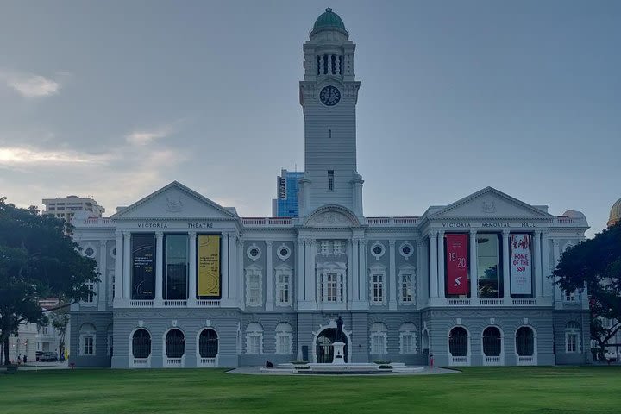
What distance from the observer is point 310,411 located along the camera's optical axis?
34.0m

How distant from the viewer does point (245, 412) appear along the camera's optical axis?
3400cm

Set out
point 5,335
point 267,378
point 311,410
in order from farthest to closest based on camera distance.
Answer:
point 5,335 > point 267,378 > point 311,410

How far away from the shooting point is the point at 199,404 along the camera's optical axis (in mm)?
37656

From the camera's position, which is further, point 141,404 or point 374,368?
point 374,368

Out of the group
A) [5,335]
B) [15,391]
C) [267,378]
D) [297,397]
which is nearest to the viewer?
[297,397]

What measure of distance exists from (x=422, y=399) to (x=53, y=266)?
4574 centimetres

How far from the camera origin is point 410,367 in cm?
6962

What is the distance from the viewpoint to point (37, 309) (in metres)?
76.2

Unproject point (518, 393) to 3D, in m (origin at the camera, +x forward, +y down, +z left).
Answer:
(42.09, 8.58, -9.57)

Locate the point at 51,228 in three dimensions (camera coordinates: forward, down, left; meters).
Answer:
(77.81, 1.87, 22.02)

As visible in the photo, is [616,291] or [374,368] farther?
[616,291]

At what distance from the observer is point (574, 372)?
65062 millimetres

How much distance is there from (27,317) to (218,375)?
22.9 metres

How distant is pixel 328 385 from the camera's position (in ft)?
164

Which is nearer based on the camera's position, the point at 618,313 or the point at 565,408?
the point at 565,408

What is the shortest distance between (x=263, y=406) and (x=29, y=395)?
14.7 metres

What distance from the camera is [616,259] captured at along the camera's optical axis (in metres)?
79.1

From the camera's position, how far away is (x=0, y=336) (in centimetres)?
7506

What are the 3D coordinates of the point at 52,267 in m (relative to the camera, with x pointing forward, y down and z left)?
(76.62, 5.09, 21.61)

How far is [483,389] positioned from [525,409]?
1040cm

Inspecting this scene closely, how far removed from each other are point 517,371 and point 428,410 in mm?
34665

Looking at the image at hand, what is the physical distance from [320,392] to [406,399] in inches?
246
